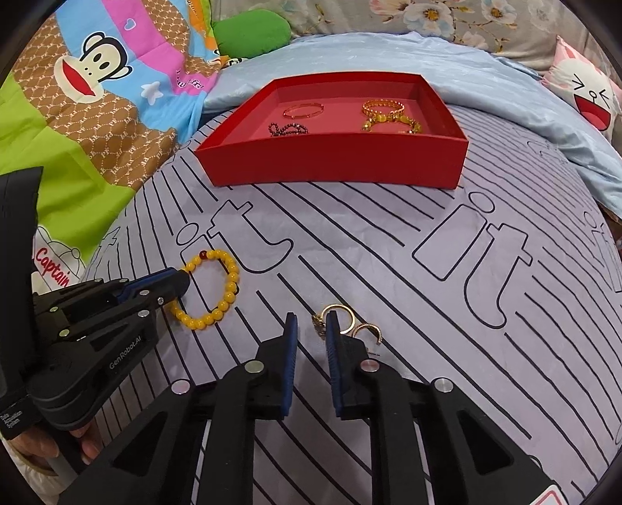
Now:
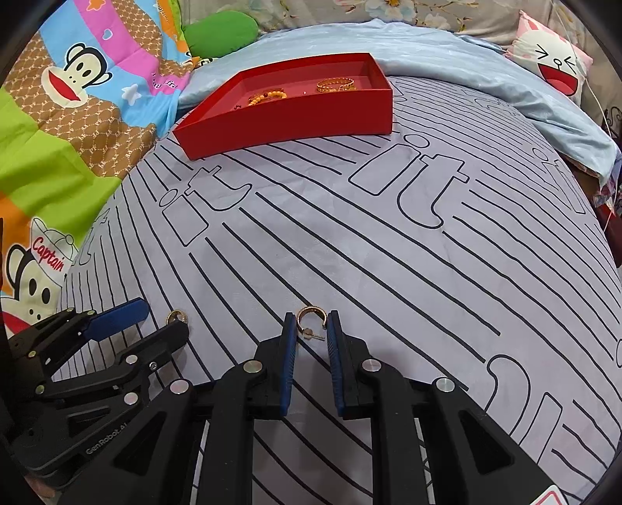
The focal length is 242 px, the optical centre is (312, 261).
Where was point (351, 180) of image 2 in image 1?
[415, 255]
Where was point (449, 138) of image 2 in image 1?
[512, 200]
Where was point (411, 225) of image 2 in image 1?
[476, 324]
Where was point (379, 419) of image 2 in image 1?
on the gripper
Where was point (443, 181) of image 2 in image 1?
[509, 263]
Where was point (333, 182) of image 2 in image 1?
[394, 255]
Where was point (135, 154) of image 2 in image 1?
[151, 162]
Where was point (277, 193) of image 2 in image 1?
[325, 261]
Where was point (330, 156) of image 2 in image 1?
[388, 214]
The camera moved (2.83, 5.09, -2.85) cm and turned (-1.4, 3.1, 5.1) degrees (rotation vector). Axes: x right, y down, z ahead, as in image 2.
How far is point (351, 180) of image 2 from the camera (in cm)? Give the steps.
Same point in image 1: (415, 255)
Lens distortion: too large to triangulate
Depth by eye ≈ 18.3 cm
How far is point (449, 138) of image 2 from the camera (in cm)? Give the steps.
Same point in image 1: (512, 200)
Lens distortion: too large to triangulate
Depth by eye ≈ 19.6 cm
